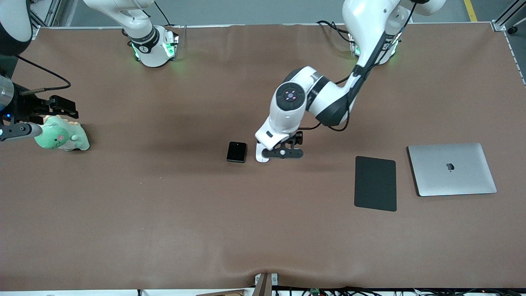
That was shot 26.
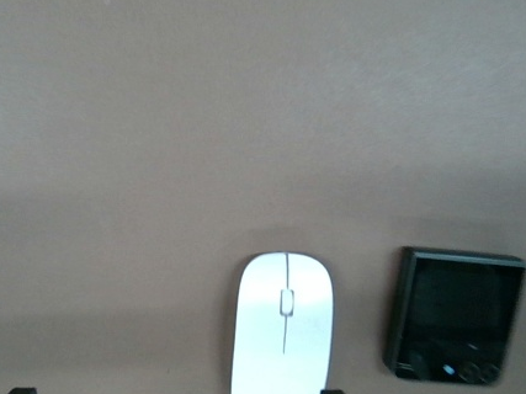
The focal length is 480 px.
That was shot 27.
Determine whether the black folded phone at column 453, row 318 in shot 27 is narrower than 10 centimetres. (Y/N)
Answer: Y.
